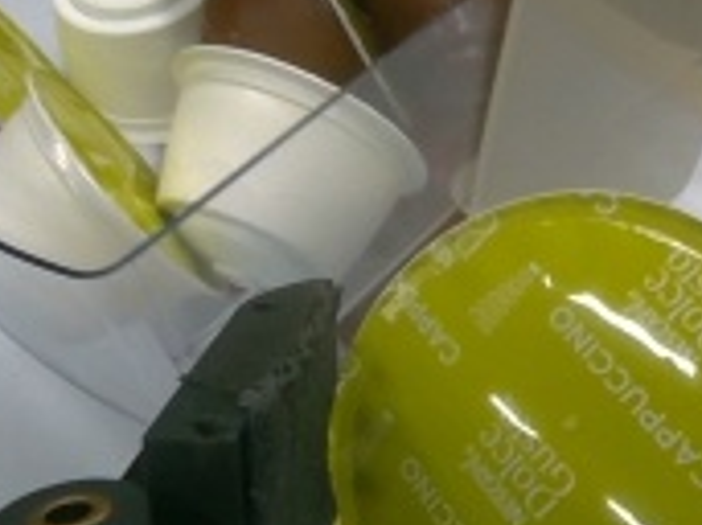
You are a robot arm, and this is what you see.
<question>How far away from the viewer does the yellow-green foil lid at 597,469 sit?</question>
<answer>Around 3.0 in</answer>
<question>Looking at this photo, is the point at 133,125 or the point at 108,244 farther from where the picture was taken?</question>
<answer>The point at 133,125</answer>
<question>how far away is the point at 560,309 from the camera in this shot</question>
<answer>Around 3.2 in</answer>
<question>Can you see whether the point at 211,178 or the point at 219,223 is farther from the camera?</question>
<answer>The point at 211,178</answer>
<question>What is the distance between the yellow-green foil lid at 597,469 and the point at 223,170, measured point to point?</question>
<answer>Around 4.1 in</answer>
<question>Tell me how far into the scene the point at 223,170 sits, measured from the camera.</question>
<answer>Around 6.5 in</answer>
